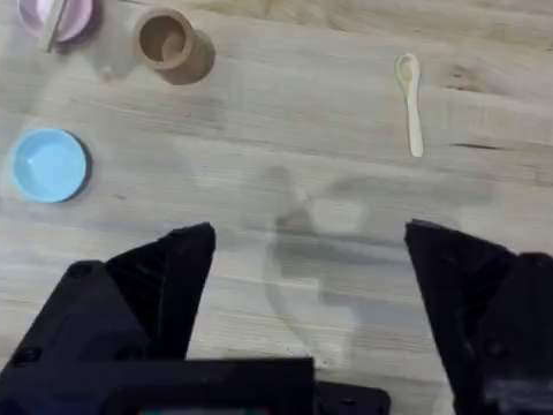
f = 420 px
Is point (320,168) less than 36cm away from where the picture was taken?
no
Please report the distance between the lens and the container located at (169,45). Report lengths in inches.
about 17.4in
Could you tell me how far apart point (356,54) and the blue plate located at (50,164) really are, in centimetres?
about 34.9cm
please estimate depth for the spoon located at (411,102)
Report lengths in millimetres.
about 445mm
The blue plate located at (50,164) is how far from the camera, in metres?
about 0.469m
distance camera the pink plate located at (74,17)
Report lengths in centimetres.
about 45.9cm
